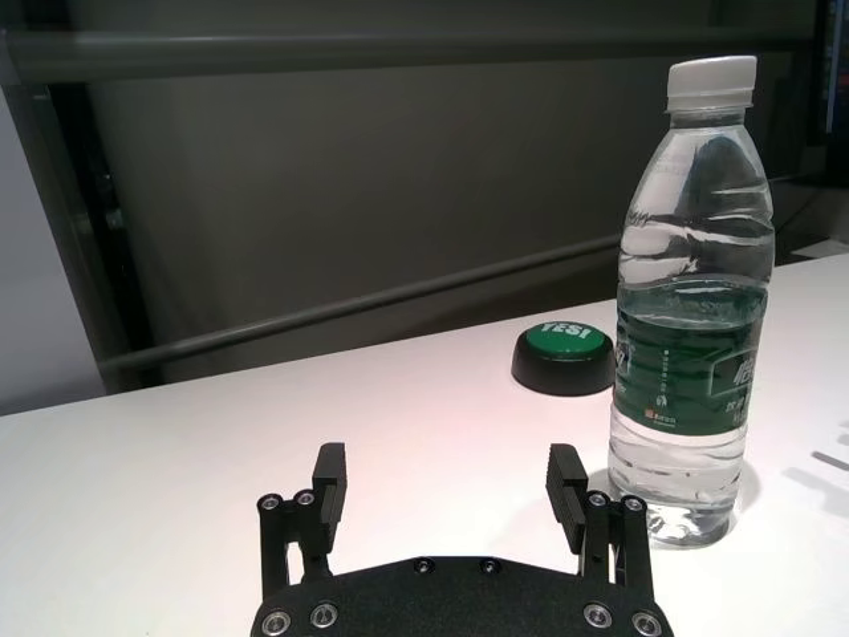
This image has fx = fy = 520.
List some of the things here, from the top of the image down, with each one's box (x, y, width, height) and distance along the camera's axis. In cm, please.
- clear plastic water bottle: [609, 57, 166, 488], 21.5 cm
- green and black button: [512, 321, 102, 74], 39.8 cm

